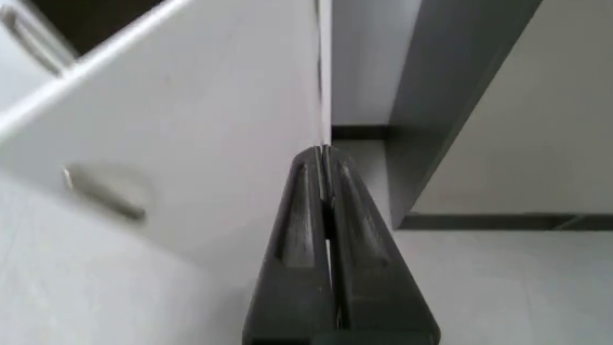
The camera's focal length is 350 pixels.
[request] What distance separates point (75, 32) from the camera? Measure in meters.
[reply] It's 0.40 m away.
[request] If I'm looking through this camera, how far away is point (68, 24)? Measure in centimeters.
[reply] It's about 39 cm away.
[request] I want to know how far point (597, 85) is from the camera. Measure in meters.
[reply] I'd say 0.45 m.
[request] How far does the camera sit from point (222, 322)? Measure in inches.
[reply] Roughly 39 in from the viewpoint.
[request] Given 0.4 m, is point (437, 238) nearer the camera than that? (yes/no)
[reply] No
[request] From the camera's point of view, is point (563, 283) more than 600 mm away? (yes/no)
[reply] Yes
